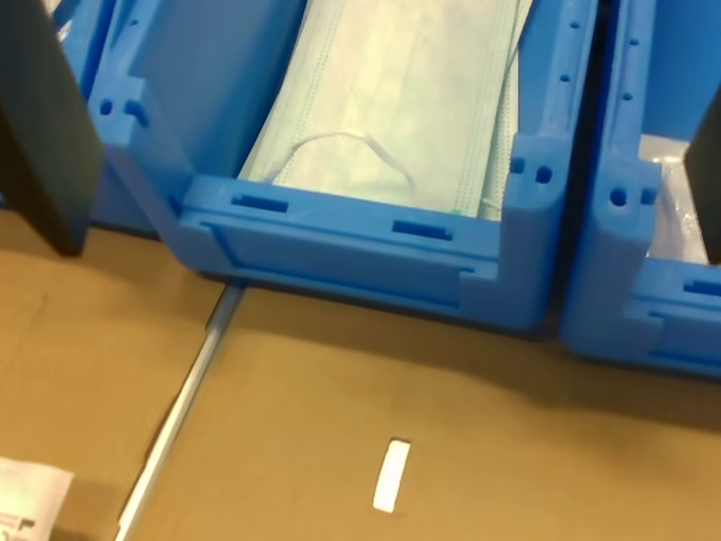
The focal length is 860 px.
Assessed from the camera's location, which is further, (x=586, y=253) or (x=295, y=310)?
(x=295, y=310)

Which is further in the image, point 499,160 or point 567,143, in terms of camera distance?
point 499,160

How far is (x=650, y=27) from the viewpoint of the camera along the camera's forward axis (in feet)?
0.845

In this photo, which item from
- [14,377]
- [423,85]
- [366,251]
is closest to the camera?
[366,251]

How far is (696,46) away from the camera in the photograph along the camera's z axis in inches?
15.61

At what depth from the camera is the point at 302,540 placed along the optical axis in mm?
299

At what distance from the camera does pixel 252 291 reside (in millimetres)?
362

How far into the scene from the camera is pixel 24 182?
0.103 meters

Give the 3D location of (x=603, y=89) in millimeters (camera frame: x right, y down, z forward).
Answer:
(75, -56, 264)

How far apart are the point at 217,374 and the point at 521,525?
12.8 cm

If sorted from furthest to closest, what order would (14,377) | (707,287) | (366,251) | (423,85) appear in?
(423,85), (14,377), (366,251), (707,287)

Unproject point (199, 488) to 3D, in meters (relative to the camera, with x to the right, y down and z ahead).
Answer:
(-0.058, 0.079, 0.313)

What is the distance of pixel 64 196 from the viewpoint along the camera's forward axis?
0.366 ft

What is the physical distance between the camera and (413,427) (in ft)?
1.053

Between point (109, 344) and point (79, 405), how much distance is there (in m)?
0.028

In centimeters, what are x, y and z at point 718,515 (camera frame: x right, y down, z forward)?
(12.1, 8.3, 29.5)

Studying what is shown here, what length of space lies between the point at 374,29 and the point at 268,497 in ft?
0.711

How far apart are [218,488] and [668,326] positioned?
0.545ft

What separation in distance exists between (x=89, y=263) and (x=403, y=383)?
15.0 centimetres

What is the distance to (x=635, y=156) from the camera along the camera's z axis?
239 mm

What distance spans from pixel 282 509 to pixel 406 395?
62mm

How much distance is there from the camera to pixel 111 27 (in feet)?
0.905

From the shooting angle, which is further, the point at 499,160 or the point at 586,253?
the point at 499,160
